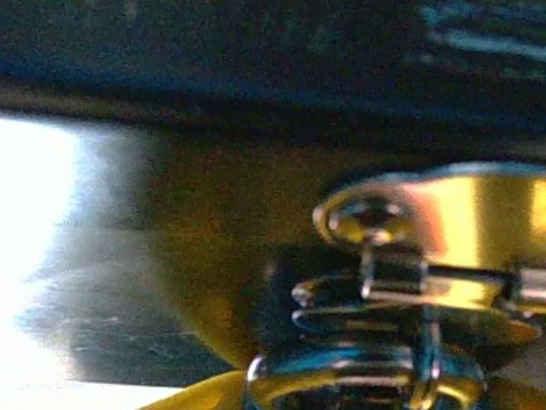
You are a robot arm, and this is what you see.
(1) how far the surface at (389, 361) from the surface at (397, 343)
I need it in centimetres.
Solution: 0.2 cm.
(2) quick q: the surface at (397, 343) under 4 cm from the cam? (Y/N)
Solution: N.
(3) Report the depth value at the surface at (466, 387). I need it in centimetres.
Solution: 6.7 cm.
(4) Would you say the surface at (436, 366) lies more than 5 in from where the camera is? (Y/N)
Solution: N.
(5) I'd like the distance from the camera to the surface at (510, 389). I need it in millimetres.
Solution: 80 mm.
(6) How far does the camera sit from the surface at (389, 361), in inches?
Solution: 2.5 in.
